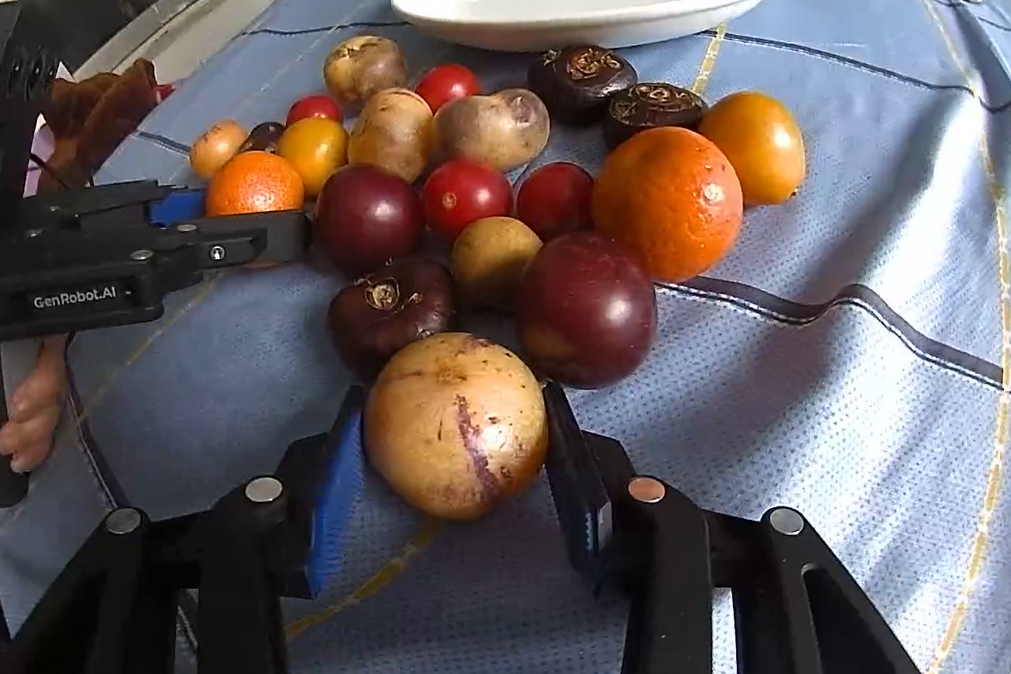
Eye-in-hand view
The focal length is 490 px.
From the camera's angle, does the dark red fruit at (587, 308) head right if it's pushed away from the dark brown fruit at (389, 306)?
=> Yes.
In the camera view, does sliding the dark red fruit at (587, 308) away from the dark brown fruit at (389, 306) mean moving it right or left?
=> Right.
